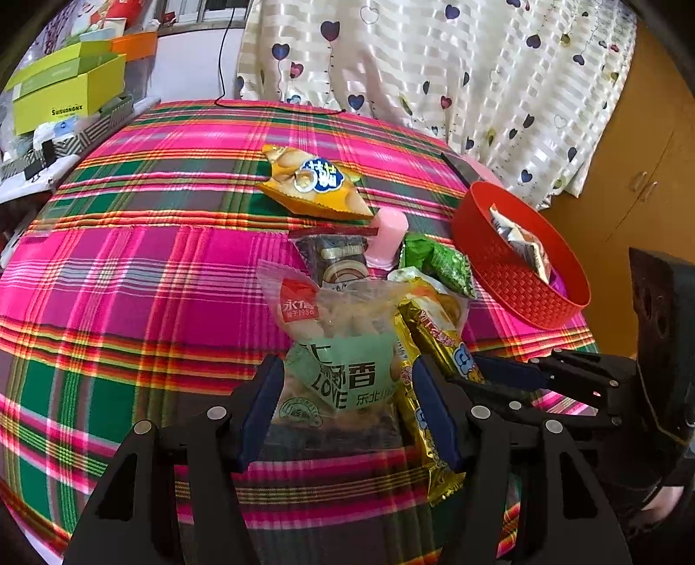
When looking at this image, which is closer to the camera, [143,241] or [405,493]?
[405,493]

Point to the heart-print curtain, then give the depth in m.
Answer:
(435,74), 0.536 m

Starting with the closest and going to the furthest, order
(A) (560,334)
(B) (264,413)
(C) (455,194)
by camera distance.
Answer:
(B) (264,413), (A) (560,334), (C) (455,194)

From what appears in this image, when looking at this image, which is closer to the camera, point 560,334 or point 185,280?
point 185,280

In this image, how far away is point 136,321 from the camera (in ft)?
0.44

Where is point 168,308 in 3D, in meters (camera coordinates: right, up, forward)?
(-0.117, -0.011, 0.149)

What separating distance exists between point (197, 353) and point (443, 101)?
0.88 metres

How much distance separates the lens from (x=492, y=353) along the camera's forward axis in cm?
20.2

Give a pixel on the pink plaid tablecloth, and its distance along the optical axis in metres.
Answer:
(130,278), 0.150 metres

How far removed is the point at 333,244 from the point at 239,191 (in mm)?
133

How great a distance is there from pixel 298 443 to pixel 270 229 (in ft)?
0.55

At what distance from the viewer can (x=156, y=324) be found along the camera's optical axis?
0.457 feet

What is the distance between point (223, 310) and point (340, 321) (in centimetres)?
8.8

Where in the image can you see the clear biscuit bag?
(343,348)

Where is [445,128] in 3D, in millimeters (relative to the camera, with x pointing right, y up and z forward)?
(324, 528, 707)

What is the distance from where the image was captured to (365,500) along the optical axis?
113mm

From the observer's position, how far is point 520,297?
0.730ft

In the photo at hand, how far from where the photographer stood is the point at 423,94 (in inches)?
22.83

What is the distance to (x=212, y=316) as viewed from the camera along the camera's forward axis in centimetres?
15.6

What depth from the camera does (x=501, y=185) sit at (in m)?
0.71
